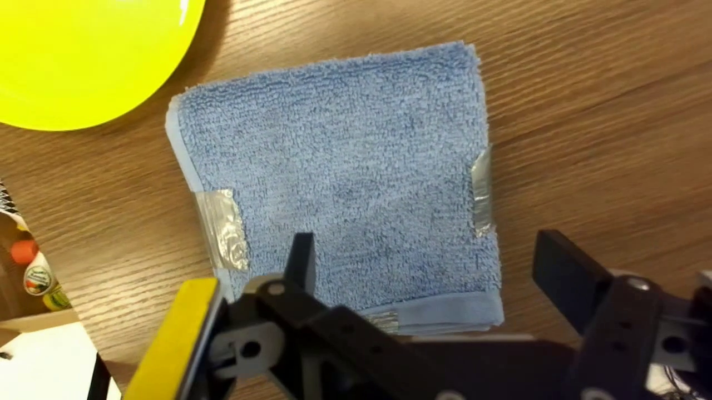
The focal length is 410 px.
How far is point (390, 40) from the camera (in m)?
0.234
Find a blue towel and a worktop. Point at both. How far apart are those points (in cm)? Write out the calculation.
Blue towel: at (345, 183), depth ≈ 23.0 cm
Worktop: at (584, 139), depth ≈ 24.5 cm
Gap in the image plane ≈ 14.5 cm
Depth gap = 24.5 - 23.0 = 1.5 cm
Total distance = √(gap in the image plane² + depth gap²) = √(14.5² + 1.5²) = 14.6 cm
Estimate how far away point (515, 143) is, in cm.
24.7
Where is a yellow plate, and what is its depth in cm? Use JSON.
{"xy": [84, 61], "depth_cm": 23.5}
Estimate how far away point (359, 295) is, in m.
0.247
